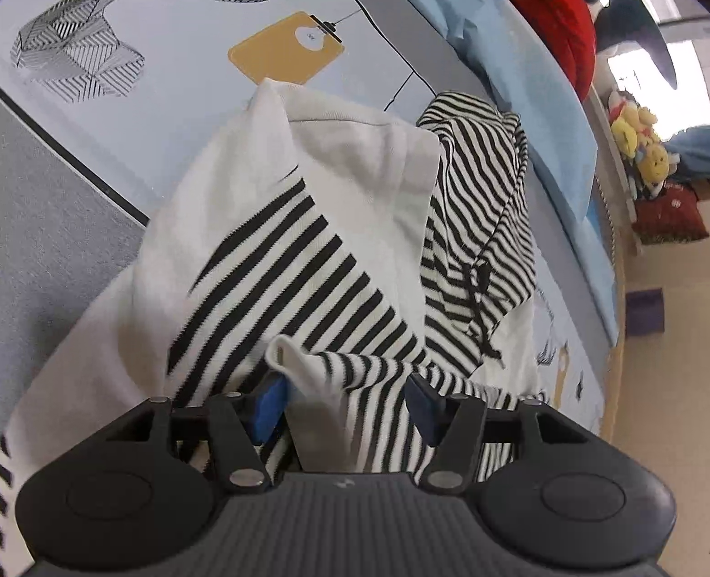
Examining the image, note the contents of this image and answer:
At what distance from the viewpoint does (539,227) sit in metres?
0.499

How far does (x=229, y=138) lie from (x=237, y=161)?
1.6 cm

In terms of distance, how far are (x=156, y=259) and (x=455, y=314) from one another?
24.7cm

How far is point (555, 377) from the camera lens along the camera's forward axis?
497mm

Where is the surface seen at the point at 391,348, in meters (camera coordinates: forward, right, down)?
(0.238, 0.026, 0.042)

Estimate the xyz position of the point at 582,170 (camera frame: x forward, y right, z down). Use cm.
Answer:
(51.8, 44.2, -23.3)

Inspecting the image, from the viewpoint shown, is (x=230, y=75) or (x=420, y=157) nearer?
(x=230, y=75)

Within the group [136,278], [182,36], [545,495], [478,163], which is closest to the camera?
[545,495]

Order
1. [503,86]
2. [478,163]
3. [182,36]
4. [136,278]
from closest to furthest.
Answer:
[136,278], [182,36], [478,163], [503,86]

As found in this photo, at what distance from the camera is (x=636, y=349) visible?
3.592 feet

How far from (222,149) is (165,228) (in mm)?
54

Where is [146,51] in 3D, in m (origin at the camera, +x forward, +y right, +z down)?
(0.150, -0.137, -0.160)

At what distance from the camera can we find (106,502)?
0.040 m

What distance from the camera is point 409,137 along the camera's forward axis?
0.761ft

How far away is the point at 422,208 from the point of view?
25.6 cm

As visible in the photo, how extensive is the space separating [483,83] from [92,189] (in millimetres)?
552

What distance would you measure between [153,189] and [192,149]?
3.6 centimetres

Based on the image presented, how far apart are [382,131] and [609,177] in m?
1.284

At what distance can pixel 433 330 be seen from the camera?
0.923 ft

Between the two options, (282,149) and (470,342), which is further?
(470,342)

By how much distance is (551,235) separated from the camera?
1.765ft

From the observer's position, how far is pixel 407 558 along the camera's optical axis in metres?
0.039

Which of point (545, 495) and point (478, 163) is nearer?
point (545, 495)
